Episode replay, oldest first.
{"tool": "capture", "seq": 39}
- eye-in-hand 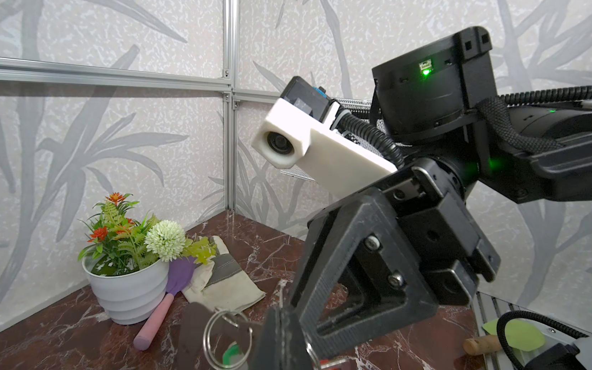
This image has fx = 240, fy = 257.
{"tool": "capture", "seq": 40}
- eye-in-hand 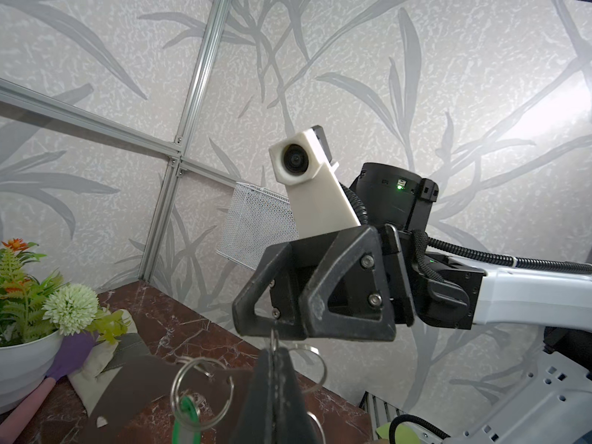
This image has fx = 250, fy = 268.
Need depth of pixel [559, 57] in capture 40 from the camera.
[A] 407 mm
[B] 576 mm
[B] 576 mm
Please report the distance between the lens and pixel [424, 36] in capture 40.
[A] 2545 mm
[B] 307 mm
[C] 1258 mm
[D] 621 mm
[D] 621 mm
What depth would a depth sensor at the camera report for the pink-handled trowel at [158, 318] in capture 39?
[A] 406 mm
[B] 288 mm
[A] 406 mm
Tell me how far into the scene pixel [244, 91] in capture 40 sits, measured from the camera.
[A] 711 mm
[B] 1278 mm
[A] 711 mm
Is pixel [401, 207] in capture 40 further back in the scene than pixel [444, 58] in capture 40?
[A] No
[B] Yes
[A] No
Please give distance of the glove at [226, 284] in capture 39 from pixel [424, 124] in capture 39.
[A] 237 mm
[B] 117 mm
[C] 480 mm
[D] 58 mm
[C] 480 mm
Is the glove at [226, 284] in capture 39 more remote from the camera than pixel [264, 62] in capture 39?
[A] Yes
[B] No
[B] No
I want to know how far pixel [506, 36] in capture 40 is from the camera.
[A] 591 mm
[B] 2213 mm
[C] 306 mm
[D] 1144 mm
[A] 591 mm
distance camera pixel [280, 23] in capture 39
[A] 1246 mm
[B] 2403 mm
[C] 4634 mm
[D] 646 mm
[D] 646 mm
